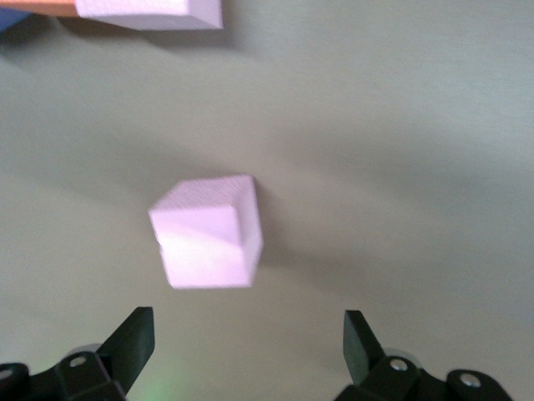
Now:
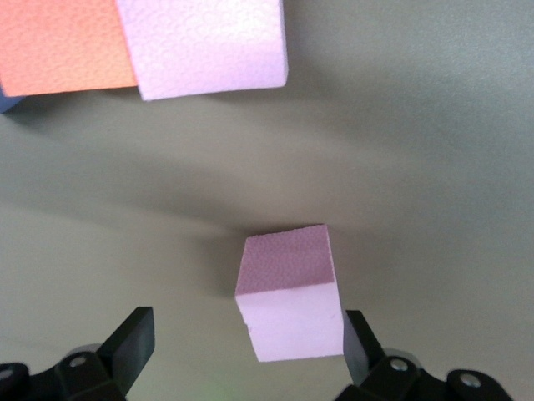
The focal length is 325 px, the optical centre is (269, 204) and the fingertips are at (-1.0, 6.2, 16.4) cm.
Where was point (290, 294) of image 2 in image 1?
[197, 216]
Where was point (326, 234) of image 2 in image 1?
[248, 181]
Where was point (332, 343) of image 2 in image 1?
[234, 273]
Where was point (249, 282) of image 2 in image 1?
[167, 206]
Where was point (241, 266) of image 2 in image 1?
[165, 196]
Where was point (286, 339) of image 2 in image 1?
[194, 264]
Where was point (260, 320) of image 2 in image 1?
[172, 241]
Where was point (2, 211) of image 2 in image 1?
out of view
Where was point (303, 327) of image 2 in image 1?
[208, 252]
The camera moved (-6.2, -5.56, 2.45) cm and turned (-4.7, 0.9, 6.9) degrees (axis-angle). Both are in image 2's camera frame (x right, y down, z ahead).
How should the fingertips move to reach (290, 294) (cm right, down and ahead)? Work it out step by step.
Match in image 1: (197, 216)
Lens distortion: small
Without the rotation = (197, 216) rotated by (4.7, -0.9, -6.9) degrees = (192, 198)
Shift in x = 192 - 290 = -98 px
Pixels from centre = 192 - 269 = -77 px
Depth = (focal length · move right - pixels from centre · move ahead) / shift = (325 · (-6.2) - (-77) · 2.45) / (-98) = (-2015 - (-188.65)) / (-98) = -1826.35 / (-98) = 18.6 cm
Right of the camera = (x - centre x) · depth / focal length = (290 - 269) · 18.6 / 325 = 1.2 cm
Down from the camera = (y - centre y) · depth / focal length = (294 - 204) · 18.6 / 325 = 5.2 cm
Offset = (right, down, depth) - fingertips = (1.2, 5.2, 18.6) - (-1.0, 6.2, 16.4) = (2.2, -1.0, 2.2) cm
Is that point where the fingertips would close? no
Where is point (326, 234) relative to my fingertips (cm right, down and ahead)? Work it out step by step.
Match in image 1: (248, 181)
Lens distortion: small
Without the rotation = (248, 181) rotated by (4.7, -0.9, -6.9) degrees = (238, 157)
Shift in x = 238 - 326 = -88 px
Pixels from centre = 238 - 269 = -31 px
Depth = (focal length · move right - pixels from centre · move ahead) / shift = (325 · (-6.2) - (-31) · 2.45) / (-88) = (-2015 - (-75.95)) / (-88) = -1939.05 / (-88) = 22.0 cm
Right of the camera = (x - centre x) · depth / focal length = (326 - 269) · 22.0 / 325 = 3.9 cm
Down from the camera = (y - centre y) · depth / focal length = (234 - 204) · 22.0 / 325 = 2.0 cm
Offset = (right, down, depth) - fingertips = (3.9, 2.0, 22.0) - (-1.0, 6.2, 16.4) = (4.9, -4.2, 5.6) cm
Is that point where the fingertips would close? no
